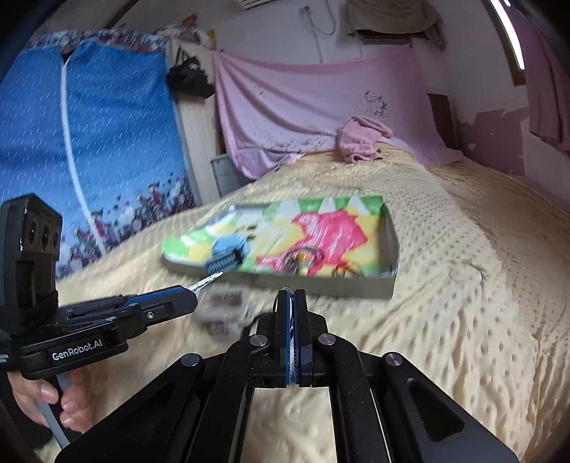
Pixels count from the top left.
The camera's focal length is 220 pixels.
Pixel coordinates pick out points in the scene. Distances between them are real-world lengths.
Pixel (x=180, y=81) and pixel (x=153, y=145): distance?
~468 mm
Pixel (x=342, y=170) and pixel (x=181, y=73): distance?
~1128 mm
Pixel (x=214, y=241) and pixel (x=333, y=99): distance?
~1529 mm
Where along the depth axis is pixel (x=214, y=241), counting from the camera?
~413 mm
Does pixel (x=153, y=145) fall at a range of less than 500 mm from the camera? True or false?
false
Pixel (x=180, y=81) — depth?
~956 mm
700 mm: is pixel (x=333, y=99) farther than that from the camera? True or false?
true
